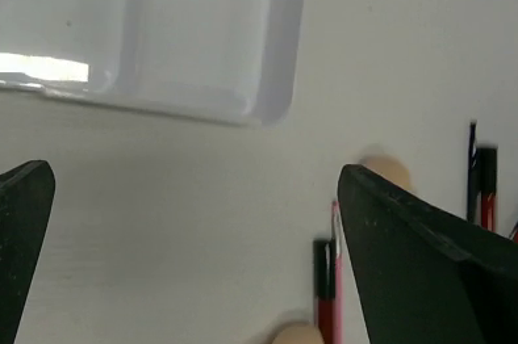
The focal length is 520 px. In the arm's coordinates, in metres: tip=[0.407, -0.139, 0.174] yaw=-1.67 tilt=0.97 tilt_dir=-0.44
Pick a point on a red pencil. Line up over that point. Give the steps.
Red pencil: pixel (325, 310)
Where the gripper would land: (84, 147)
Gap right in the picture ≈ 0.163 m
Gap up in the picture ≈ -0.116 m
Picture right, in the arm's axes = (cos(yaw), sin(yaw)) = (cos(-1.67), sin(-1.67)) = (-0.099, -0.995)
Picture up, in the arm's axes = (-sin(yaw), cos(yaw)) = (0.995, -0.099)
Move = gap right · picture right + gap up · picture up = 0.163 · (-0.099, -0.995) + (-0.116) · (0.995, -0.099) = (-0.132, -0.151) m
Target = tip + move = (0.407, -0.139) + (-0.132, -0.151) = (0.275, -0.290) m
Distance to move = √((-0.132)² + (-0.151)²) = 0.201 m
Lined up before the move (within 0.02 m)? 0.201 ≥ 0.02, so no
